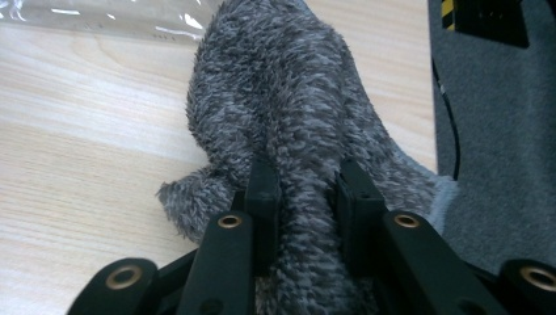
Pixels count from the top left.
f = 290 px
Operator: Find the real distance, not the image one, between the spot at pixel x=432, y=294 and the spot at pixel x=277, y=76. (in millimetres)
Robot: approximately 76 millimetres
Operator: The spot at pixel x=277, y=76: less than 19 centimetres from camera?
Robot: yes
